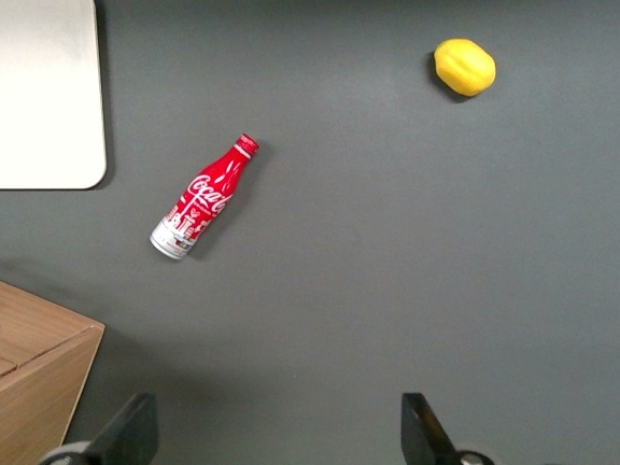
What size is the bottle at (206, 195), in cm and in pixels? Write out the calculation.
True size ≈ 18.8 cm
Edge pixels: (161, 252), (252, 139)
Apparent size = sqrt((252 - 161)^2 + (252 - 139)^2) = 145 px
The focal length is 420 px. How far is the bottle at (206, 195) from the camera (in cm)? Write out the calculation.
Depth = focal length * true size / apparent size = 420 * 18.8 / 145 = 54.5 cm
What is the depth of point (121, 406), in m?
0.624
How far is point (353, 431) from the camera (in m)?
0.627
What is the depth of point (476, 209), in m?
0.577
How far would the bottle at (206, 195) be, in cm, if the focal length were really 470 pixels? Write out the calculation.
Depth = focal length * true size / apparent size = 470 * 18.8 / 145 = 60.9 cm
